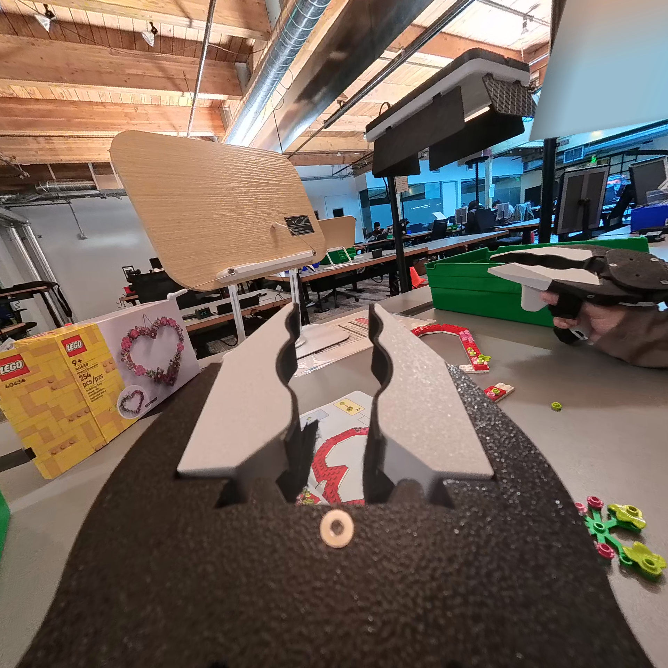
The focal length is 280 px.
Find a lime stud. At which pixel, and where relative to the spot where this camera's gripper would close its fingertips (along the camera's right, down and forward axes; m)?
(556,405), offset (0.211, 0.083, 0.114)

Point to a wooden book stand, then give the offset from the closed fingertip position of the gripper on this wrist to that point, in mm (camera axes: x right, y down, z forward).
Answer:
(216, 209), offset (-188, -185, 299)

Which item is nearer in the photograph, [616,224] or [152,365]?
[152,365]

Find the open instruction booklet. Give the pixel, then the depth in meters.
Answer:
[340,451], 0.252 meters

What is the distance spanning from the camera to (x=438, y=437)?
70mm

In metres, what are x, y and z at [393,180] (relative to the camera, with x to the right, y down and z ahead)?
(0.160, -0.414, 0.754)

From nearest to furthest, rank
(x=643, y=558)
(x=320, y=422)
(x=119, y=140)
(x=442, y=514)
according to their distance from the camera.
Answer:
1. (x=442, y=514)
2. (x=643, y=558)
3. (x=320, y=422)
4. (x=119, y=140)

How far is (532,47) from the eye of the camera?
4.678 m

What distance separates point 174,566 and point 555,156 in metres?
1.826

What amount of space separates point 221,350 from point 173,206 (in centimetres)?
254.7

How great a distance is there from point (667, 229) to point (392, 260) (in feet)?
4.825

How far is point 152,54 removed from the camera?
10.939 ft

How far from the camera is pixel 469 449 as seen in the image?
0.067m

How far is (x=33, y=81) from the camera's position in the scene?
9.631ft

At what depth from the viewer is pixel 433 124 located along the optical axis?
0.522 metres

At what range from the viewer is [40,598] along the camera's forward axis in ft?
0.602

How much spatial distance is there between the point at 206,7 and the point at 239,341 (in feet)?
12.437

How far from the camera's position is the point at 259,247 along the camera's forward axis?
1.621 feet

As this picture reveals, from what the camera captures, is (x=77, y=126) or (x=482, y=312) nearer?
(x=482, y=312)

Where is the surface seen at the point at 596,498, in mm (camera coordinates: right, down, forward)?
(165, 103, 175)

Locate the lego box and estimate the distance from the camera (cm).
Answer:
(90, 380), 32.9 cm
